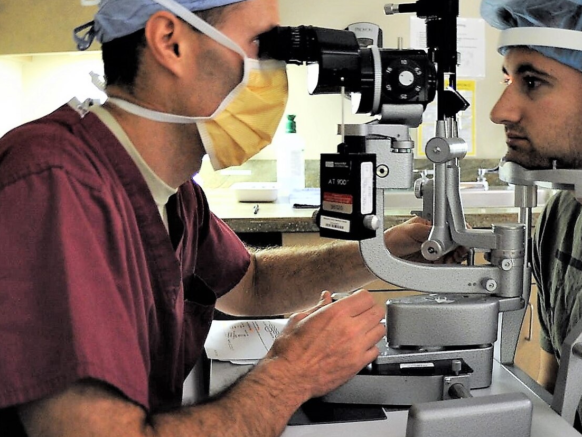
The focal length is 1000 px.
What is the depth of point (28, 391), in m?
0.967
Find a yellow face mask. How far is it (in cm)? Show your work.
Position in the image: (247, 116)
Edges: (211, 166), (283, 63)
Span in pixels = √((283 − 211)² + (166 − 63)²) = 126 px
Physical span ≈ 15.8 cm
Depth = focal length × physical span / span in pixels = 1000 × 15.8 / 126 = 125.4 cm
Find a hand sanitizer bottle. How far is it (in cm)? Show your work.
Position in the image: (289, 160)
Edges: (286, 199), (291, 115)
Span in pixels = √((291 − 286)² + (199 − 115)²) = 84 px
Physical span ≈ 22.3 cm
Depth = focal length × physical span / span in pixels = 1000 × 22.3 / 84 = 265.5 cm
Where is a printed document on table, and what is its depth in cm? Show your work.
Position in the image: (242, 339)
Edges: (204, 347), (284, 326)
Span in pixels = √((284 − 204)² + (347 − 326)²) = 83 px
Physical span ≈ 11.9 cm
Depth = focal length × physical span / span in pixels = 1000 × 11.9 / 83 = 143.4 cm
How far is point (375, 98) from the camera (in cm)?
113.8
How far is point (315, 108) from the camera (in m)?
2.768
